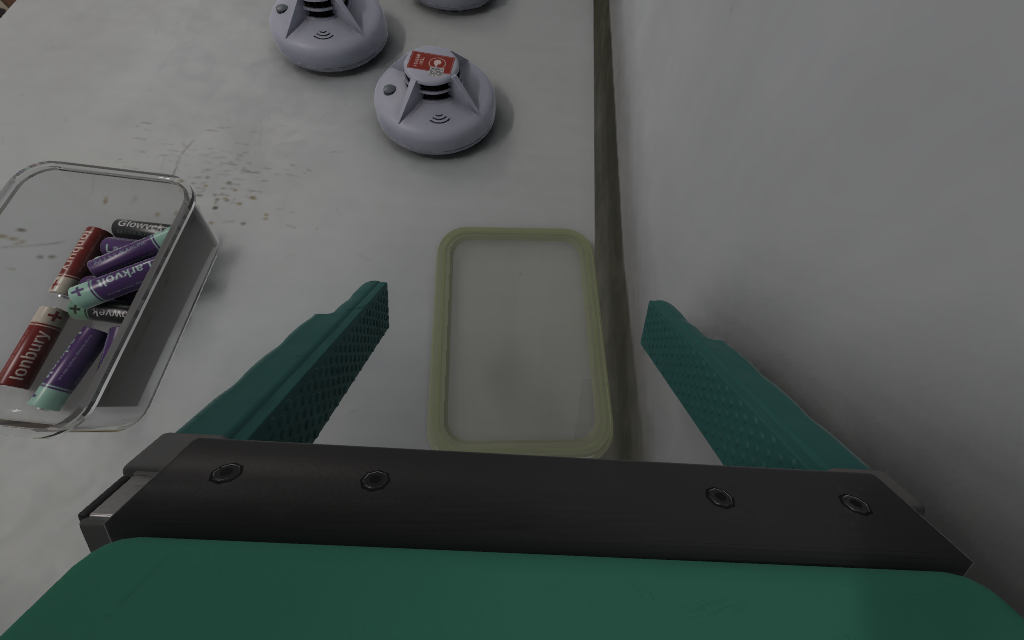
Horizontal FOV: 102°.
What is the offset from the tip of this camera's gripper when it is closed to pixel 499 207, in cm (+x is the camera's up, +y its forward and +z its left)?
(8.4, 11.5, 1.3)

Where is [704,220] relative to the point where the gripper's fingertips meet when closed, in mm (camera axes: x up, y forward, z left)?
(49, 10, -97)

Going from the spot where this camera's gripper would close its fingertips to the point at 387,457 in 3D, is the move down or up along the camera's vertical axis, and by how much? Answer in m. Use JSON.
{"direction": "down", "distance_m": 0.028}

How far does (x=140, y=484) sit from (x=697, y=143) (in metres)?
0.264

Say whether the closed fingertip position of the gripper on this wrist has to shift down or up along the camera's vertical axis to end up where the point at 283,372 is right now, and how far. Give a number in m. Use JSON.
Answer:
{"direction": "down", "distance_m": 0.018}

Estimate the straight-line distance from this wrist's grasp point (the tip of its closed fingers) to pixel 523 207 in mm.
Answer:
144

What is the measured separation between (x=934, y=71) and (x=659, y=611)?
14.1 cm

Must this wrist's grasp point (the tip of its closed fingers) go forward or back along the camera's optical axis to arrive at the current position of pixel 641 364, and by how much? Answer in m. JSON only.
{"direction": "forward", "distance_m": 0.088}

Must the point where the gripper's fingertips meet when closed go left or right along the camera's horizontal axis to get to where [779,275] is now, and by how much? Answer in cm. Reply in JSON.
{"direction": "right", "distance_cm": 9.7}

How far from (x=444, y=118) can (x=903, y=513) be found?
0.333 metres

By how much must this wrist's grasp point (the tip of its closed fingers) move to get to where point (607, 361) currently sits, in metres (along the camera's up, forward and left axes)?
(-0.041, 0.176, -0.085)

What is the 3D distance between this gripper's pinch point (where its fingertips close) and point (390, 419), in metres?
0.112

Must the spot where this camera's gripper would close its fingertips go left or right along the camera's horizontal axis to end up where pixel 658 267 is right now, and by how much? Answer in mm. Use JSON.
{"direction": "right", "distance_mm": 94}

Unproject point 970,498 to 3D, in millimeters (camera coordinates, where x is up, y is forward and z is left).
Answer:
(-39, 90, -99)

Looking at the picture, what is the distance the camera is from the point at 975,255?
0.093m

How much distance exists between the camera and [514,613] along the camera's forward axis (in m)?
0.050

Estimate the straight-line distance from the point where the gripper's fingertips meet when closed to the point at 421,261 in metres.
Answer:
0.121

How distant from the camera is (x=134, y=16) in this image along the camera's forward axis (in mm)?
381

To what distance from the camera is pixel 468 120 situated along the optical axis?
0.323 m

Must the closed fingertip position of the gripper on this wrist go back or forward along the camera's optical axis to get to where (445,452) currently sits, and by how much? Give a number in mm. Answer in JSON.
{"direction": "back", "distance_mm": 131}
